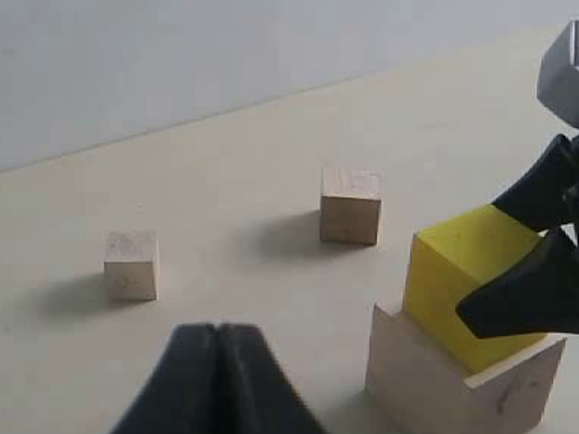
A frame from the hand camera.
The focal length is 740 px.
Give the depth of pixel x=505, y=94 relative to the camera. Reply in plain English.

It's 0.887 m away.

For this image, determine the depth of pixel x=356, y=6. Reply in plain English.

Maybe 0.856 m.

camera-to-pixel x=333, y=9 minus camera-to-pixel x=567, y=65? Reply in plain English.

Around 0.483 m deeper.

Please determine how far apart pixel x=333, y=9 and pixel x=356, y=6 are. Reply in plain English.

approx 0.031 m

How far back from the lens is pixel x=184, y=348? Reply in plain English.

Estimated at 0.105 m.

